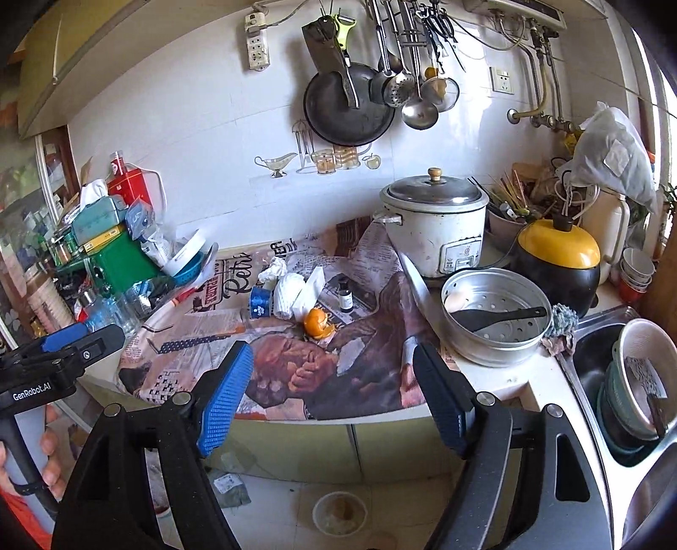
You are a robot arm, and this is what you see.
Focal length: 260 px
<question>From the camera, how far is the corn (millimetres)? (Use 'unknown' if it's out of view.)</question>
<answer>unknown</answer>
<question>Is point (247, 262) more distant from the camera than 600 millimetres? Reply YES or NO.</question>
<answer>YES.</answer>
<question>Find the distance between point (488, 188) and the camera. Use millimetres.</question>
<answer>663 millimetres.</answer>
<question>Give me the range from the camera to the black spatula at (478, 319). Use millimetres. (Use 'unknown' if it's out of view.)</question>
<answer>428 millimetres.</answer>
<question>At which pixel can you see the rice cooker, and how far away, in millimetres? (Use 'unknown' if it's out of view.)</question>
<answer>(436, 229), 469 millimetres</answer>
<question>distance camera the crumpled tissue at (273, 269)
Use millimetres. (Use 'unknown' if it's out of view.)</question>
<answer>682 millimetres.</answer>
